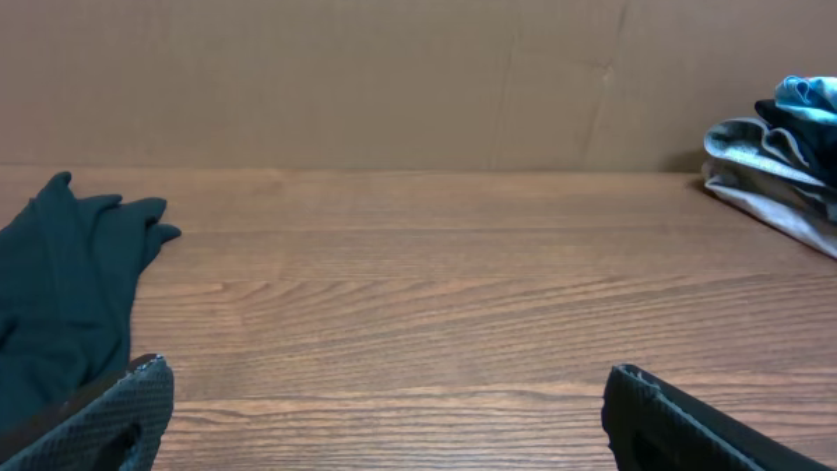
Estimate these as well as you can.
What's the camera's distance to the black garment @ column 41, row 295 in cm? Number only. 34.5
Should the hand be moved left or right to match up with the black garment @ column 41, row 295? left
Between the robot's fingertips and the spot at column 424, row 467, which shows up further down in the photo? the spot at column 424, row 467
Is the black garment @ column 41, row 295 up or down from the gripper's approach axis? down
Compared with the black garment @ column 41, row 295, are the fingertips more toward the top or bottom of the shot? bottom
